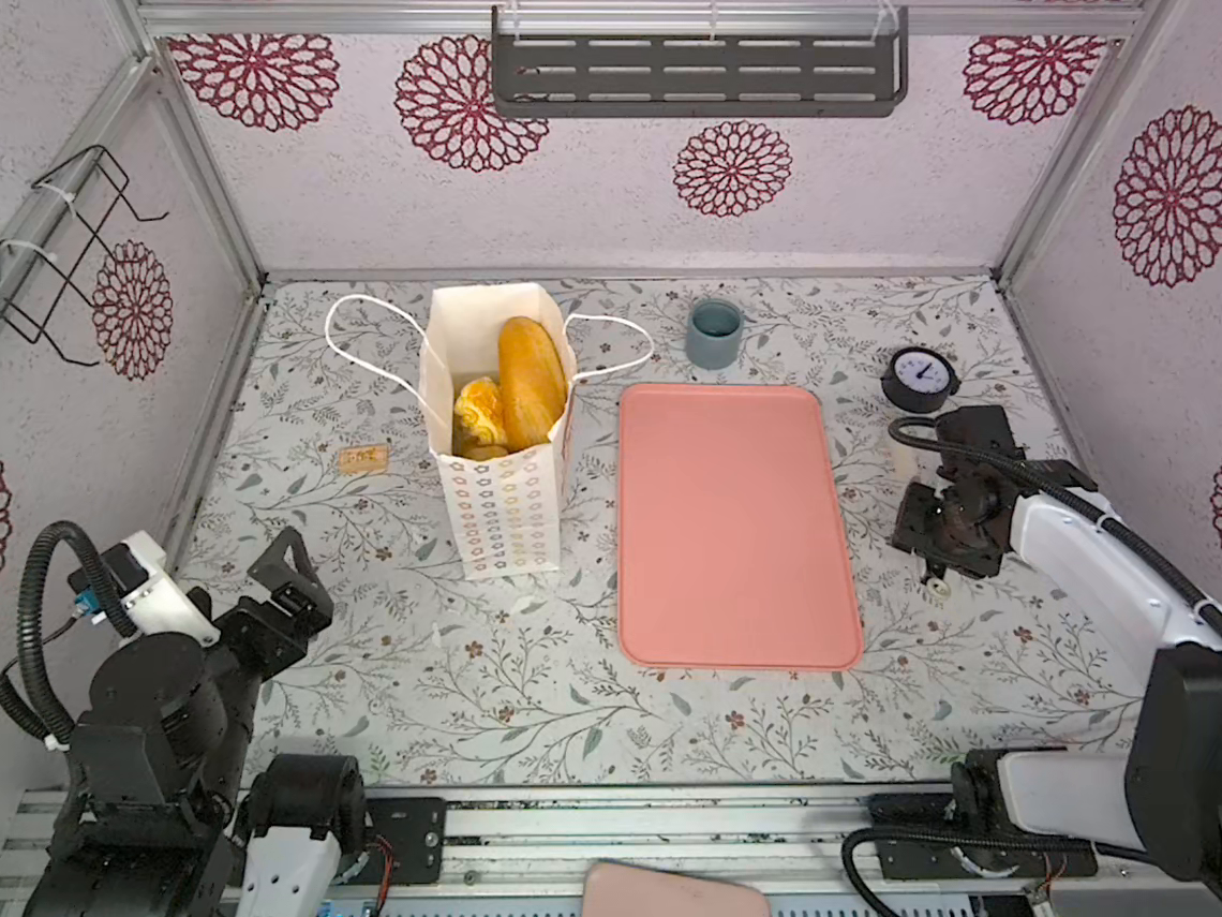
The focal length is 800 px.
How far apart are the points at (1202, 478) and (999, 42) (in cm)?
56.7
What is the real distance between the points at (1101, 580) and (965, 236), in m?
0.82
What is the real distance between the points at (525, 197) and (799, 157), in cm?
39.8
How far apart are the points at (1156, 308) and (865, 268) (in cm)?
40.7
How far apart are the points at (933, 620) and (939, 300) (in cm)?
51.6
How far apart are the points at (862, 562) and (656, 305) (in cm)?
46.9
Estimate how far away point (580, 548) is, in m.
0.95
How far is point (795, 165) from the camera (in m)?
1.15
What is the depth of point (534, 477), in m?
0.76
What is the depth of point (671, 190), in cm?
117.8
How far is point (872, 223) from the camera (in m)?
1.23
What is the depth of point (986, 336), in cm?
116.7
